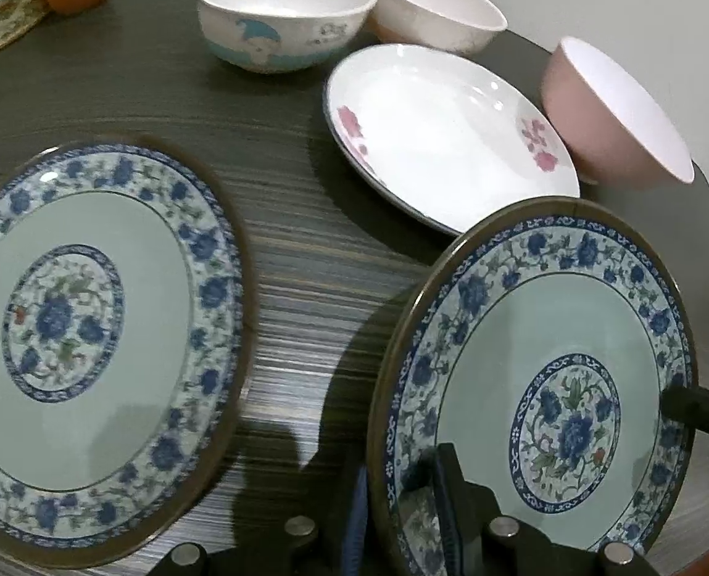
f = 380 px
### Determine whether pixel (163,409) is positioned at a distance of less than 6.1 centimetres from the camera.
No.

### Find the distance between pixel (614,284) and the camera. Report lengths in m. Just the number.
0.149

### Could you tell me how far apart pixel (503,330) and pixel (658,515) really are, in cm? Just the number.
14.8

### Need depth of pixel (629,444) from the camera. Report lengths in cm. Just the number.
14.5

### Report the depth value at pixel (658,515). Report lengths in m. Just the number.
0.126

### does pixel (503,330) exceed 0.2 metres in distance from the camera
No.

